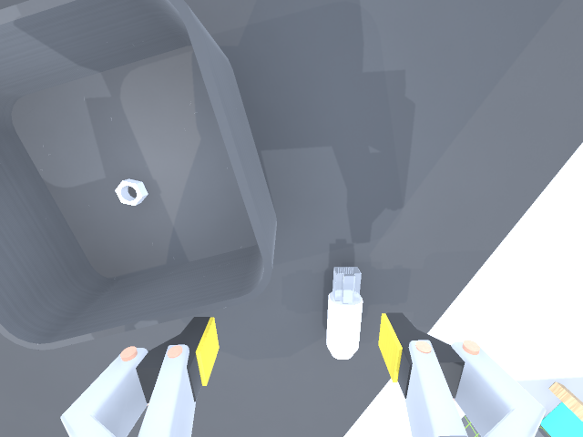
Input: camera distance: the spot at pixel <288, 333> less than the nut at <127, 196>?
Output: no
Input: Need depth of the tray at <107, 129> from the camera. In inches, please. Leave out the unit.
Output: 4.1
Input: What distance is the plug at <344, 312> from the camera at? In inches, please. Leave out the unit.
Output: 4.8
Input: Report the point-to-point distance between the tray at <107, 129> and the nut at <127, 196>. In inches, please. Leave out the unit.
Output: 1.1
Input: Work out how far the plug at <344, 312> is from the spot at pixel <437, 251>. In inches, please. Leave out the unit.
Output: 2.2
